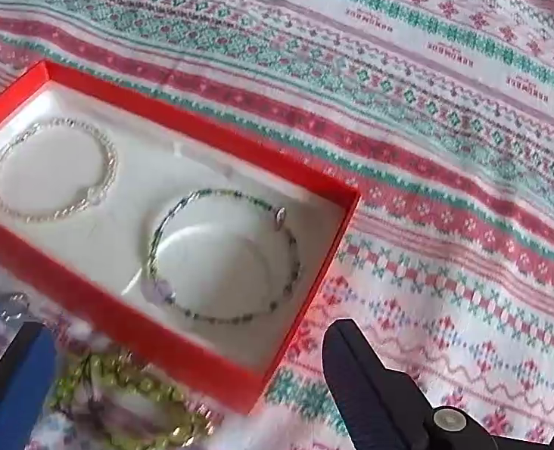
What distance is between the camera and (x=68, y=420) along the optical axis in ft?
0.58

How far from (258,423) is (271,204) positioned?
0.315 feet

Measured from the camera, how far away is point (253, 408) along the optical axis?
19.2 cm

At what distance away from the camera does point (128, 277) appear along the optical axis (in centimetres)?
18.1

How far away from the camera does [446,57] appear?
13.43 inches

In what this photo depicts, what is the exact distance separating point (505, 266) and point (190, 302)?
0.18 metres

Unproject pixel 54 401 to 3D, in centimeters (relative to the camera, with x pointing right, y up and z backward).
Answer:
(-9.5, -8.0, -17.9)

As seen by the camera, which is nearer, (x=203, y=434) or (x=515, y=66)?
(x=203, y=434)

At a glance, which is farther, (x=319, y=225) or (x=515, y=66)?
(x=515, y=66)

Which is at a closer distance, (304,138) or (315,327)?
(315,327)

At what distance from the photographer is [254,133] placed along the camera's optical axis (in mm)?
276

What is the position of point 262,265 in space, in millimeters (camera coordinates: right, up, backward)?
(-6, -17, -193)

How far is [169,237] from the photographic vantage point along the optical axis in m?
0.19

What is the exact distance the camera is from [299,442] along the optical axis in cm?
18.7

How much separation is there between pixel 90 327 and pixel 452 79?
0.31 m

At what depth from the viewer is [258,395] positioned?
156 millimetres

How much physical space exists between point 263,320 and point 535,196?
0.21 metres

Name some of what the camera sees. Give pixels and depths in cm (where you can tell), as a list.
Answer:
- pearl bracelet [52,172]
- yellow-green bead bracelet [134,405]
- red box [7,122]: 20.6 cm
- green-black beaded bracelet [226,258]
